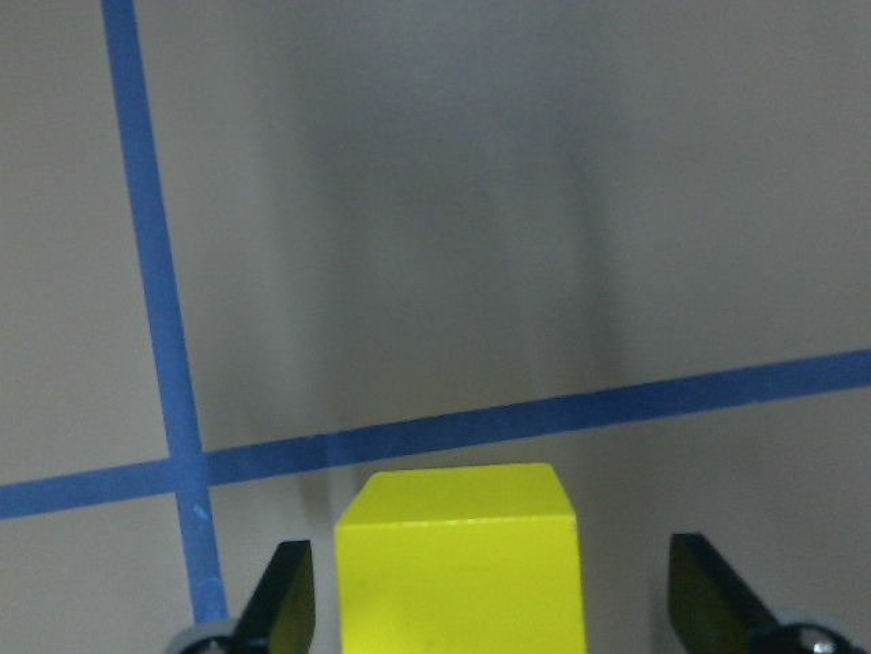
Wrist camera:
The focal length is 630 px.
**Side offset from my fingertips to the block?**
left: 0.3 in

